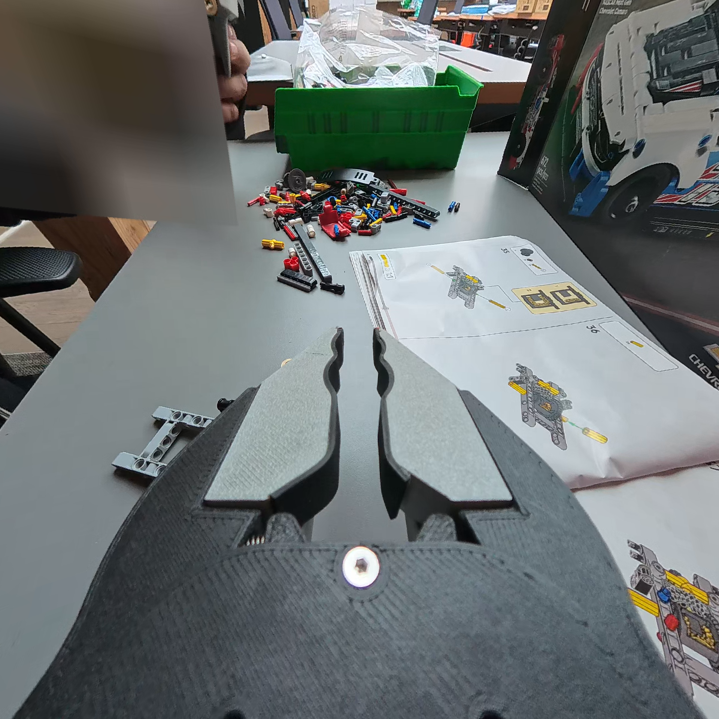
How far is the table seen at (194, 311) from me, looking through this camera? 10.6 inches
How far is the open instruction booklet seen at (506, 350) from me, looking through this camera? 9.0 inches
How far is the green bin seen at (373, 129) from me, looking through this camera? 17.4 inches
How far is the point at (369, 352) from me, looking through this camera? 9.3 inches
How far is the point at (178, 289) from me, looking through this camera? 11.4 inches
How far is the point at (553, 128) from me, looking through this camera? 14.8 inches
